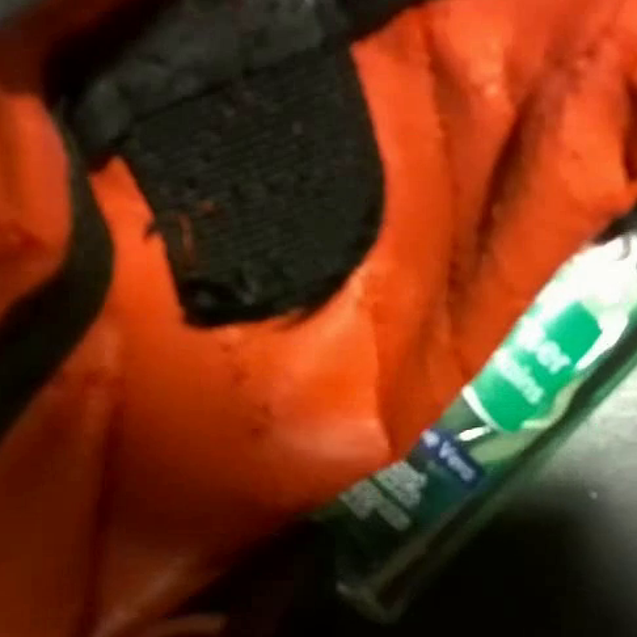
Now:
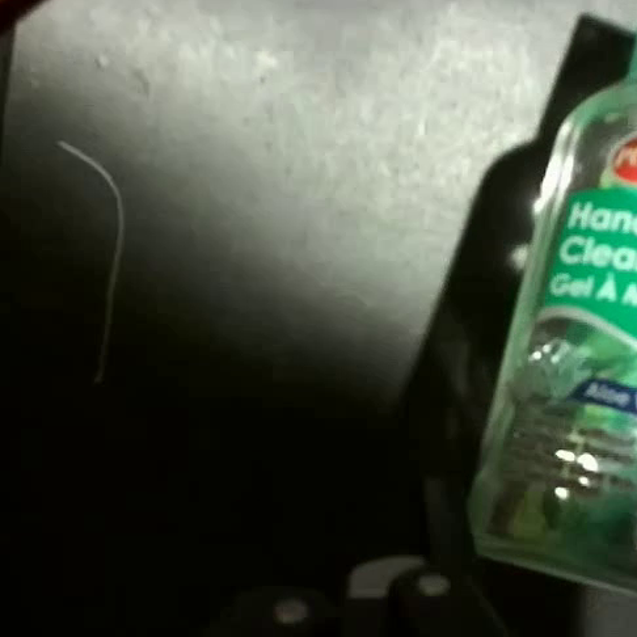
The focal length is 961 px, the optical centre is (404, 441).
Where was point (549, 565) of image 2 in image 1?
moved
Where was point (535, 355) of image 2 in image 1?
moved
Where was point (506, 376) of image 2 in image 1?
moved
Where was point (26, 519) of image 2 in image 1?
out of view
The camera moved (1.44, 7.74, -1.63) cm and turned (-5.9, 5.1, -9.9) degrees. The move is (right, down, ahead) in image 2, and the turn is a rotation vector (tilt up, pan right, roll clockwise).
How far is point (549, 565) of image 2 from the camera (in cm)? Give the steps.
Match in image 1: it moved, so can't triangulate
Depth by eye ~ 15.1 cm
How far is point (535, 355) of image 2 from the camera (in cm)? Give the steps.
Match in image 1: it moved, so can't triangulate
Depth by eye ~ 15.4 cm
